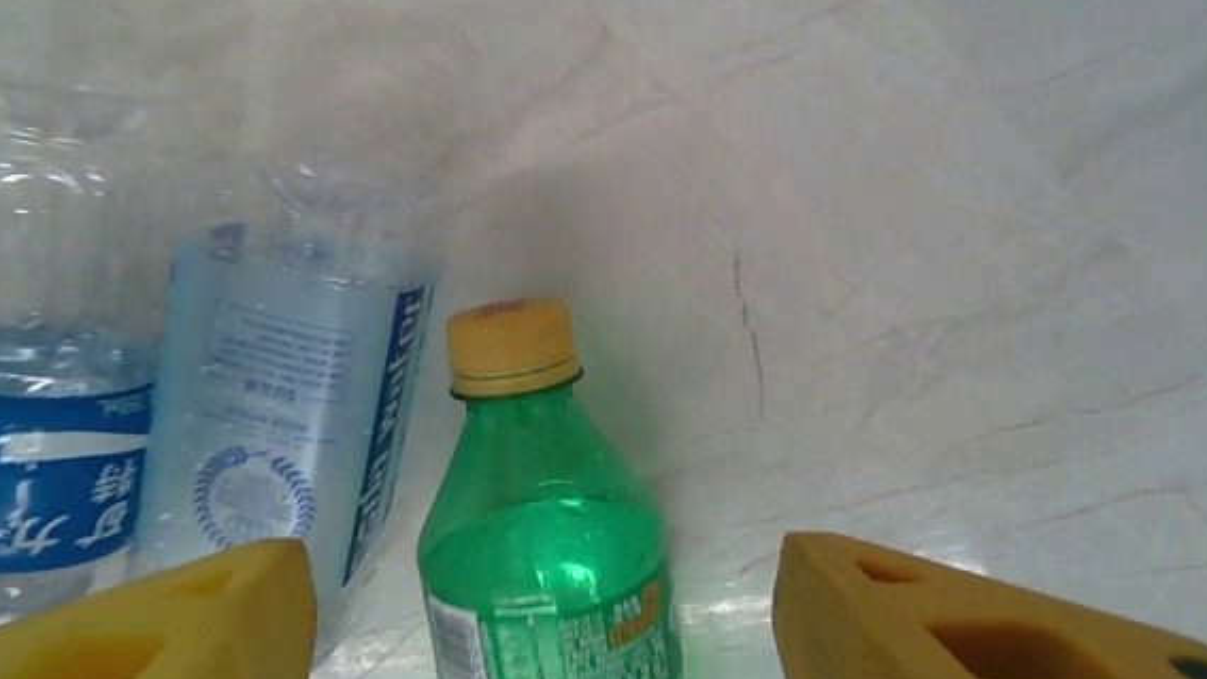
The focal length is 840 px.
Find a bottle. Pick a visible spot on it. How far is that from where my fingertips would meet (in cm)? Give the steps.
Where the fingertips would meet: pixel (542, 582), depth ~ 9.3 cm
Bottle: pixel (541, 552), depth ~ 18.2 cm
Ahead = object depth - fingertip depth = 18.2 - 9.3 = 8.9 cm
Right of the fingertips ~ 0.1 cm
Down from the fingertips ~ 2.7 cm
Distance = sqrt(ahead**2 + right**2 + down**2) = sqrt(8.9**2 + 0.1**2 + 2.7**2) = 9.3 cm
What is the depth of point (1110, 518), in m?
0.215
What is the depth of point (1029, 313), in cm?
21.1
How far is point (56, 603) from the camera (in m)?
0.213
